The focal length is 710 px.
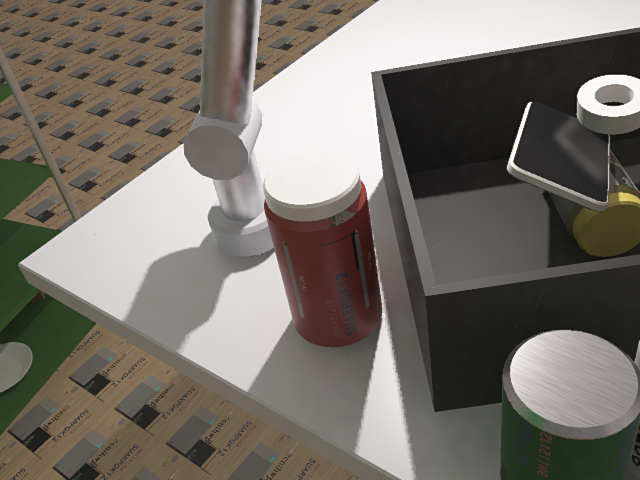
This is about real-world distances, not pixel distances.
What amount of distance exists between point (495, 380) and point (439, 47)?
57.2 cm

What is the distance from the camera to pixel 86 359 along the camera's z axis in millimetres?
1517

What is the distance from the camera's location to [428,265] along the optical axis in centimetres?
45.4

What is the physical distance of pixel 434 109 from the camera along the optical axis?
683 millimetres

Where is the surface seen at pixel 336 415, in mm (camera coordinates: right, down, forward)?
(12, 130, 522)

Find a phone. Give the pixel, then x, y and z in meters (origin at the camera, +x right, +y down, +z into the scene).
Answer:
(562, 157), at (0.188, -0.064, 0.546)

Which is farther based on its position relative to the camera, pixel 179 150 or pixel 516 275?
pixel 179 150

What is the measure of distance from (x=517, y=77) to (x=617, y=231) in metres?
0.182

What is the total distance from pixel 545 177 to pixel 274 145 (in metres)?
0.382

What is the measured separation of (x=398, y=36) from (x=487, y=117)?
1.106 ft

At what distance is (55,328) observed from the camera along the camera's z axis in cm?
158.4

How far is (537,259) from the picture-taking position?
60.8cm

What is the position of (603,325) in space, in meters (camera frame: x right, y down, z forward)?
(0.185, 0.056, 0.461)

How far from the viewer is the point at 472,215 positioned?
66.5cm

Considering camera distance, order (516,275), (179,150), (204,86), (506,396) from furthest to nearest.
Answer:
(179,150)
(204,86)
(516,275)
(506,396)

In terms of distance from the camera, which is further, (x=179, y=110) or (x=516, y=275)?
(x=179, y=110)

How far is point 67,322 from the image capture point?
5.228 ft

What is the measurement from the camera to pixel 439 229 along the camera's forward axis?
65.7 centimetres
